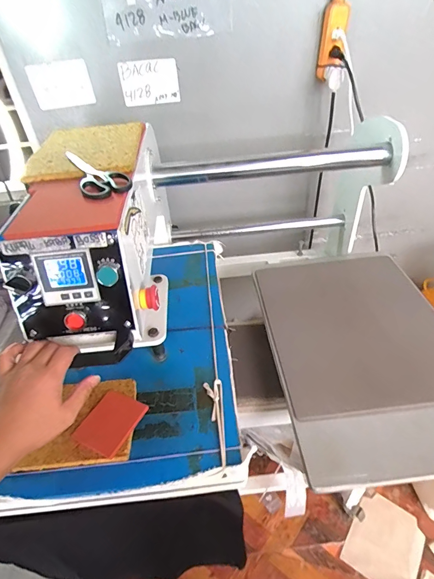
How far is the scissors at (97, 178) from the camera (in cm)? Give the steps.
Opposite edges: (65, 156), (132, 183)
Actual size across the view ≈ 11.1 cm
Size in pixels = √((132 − 65)² + (183 − 156)²) = 72 px
Focal length ≈ 340 px
Depth = focal length × actual size ÷ size in pixels = 340 × 11.1 ÷ 72 = 52.4 cm
